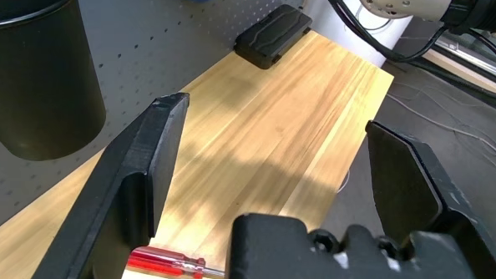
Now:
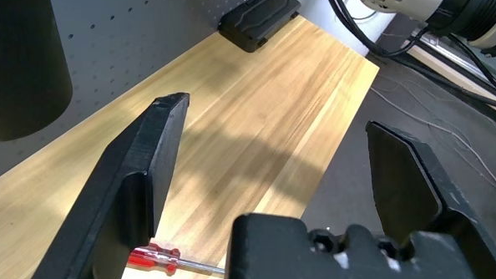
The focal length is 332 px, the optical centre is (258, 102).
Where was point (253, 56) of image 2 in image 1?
[268, 72]
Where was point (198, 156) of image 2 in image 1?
[219, 170]
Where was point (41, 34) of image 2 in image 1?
[80, 69]
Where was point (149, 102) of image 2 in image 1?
hidden
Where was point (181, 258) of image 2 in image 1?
[207, 267]
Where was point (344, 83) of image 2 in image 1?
[359, 93]
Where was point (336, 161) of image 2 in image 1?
[359, 172]
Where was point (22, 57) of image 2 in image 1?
[66, 88]
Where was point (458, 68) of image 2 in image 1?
[480, 72]
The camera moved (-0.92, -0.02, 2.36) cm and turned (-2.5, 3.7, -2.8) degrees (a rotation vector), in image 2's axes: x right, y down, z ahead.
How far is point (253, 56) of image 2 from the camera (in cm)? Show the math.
Match in image 1: (268, 72)
Lens distortion: small
Corrected for the turn = (268, 72) rotated by (2.5, -3.7, 2.8) degrees = (248, 57)
Parallax in x = 248 - 253 = -5 px, too small to triangulate
Estimated depth ≈ 59.9 cm
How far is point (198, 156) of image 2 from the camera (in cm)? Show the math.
Match in image 1: (219, 170)
Lens distortion: small
Corrected for the turn = (219, 170) rotated by (2.5, -3.7, 2.8) degrees = (195, 153)
Parallax in x = 195 - 198 = -3 px, too small to triangulate
Estimated depth ≈ 43.6 cm
